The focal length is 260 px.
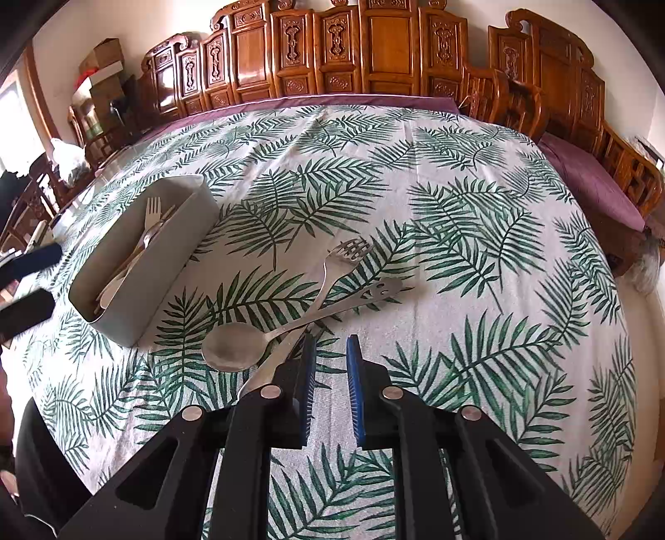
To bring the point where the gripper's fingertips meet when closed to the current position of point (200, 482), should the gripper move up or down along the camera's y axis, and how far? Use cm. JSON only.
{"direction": "down", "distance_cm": 1.7}

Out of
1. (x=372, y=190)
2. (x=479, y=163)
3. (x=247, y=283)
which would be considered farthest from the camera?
(x=479, y=163)

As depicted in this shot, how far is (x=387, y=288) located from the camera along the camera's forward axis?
0.207m

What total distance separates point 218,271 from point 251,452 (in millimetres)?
213

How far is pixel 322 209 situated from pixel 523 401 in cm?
26.7

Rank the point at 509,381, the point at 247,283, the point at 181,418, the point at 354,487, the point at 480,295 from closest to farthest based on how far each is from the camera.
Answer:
the point at 181,418
the point at 354,487
the point at 509,381
the point at 480,295
the point at 247,283

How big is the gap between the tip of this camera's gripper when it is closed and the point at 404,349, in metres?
0.071

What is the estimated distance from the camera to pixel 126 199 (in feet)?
1.274

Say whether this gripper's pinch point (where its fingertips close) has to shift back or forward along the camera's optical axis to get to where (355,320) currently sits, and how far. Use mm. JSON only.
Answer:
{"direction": "forward", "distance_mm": 64}

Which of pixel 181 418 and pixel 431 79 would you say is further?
pixel 431 79

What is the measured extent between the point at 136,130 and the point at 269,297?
1985 millimetres

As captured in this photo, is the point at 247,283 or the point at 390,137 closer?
the point at 247,283

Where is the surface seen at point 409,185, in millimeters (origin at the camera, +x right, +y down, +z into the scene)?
(95, -116, 287)

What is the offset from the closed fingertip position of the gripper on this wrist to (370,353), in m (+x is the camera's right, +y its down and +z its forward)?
(0.027, 0.016, 0.048)

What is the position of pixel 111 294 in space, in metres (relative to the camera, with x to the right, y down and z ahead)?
(-0.241, 0.016, 0.204)

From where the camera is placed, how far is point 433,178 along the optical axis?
0.295 meters

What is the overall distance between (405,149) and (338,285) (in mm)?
265

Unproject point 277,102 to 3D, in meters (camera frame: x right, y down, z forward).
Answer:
(-0.246, -0.822, 0.955)

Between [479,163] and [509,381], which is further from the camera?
[479,163]

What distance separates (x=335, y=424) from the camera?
0.493 ft

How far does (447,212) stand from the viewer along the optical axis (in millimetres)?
256

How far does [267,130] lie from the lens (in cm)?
44.8

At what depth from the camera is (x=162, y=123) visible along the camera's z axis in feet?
4.129

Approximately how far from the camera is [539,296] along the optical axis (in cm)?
18.3

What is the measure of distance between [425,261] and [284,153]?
27.7 centimetres

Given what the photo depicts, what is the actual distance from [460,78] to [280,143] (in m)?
0.974

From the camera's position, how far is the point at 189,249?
25.0 centimetres
